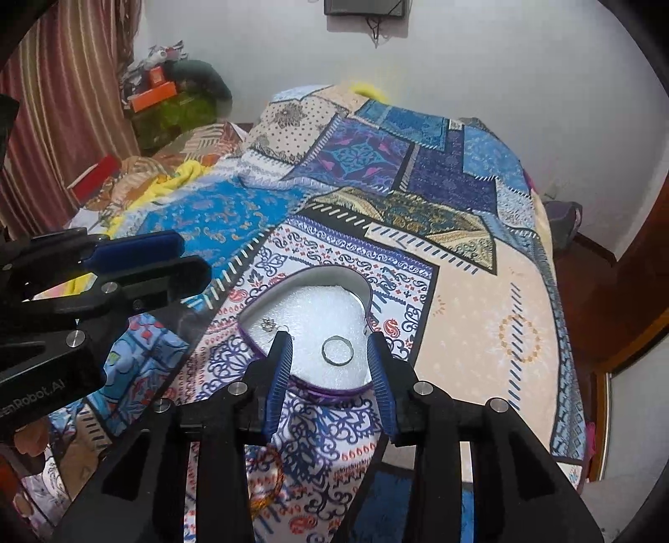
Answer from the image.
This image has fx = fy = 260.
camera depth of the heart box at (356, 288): 200 mm
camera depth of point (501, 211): 423 mm
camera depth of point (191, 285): 105 mm
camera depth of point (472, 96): 900 mm
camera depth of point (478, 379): 174 mm
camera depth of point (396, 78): 991 mm
